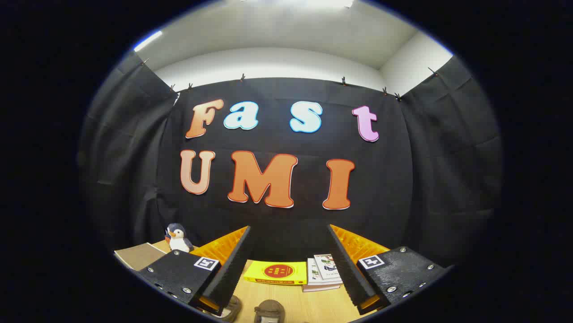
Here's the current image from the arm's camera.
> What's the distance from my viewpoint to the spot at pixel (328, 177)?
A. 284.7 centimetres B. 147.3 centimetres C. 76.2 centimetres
C
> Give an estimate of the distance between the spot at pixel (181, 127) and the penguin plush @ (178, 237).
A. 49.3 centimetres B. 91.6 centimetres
B
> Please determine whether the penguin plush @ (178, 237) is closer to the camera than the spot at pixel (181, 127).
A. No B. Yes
B
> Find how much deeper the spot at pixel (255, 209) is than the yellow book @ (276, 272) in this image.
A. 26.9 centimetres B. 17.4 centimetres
A
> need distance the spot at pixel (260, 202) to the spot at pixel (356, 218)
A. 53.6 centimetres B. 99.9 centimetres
A
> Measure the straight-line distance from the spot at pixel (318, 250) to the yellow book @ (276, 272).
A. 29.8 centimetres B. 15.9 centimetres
A
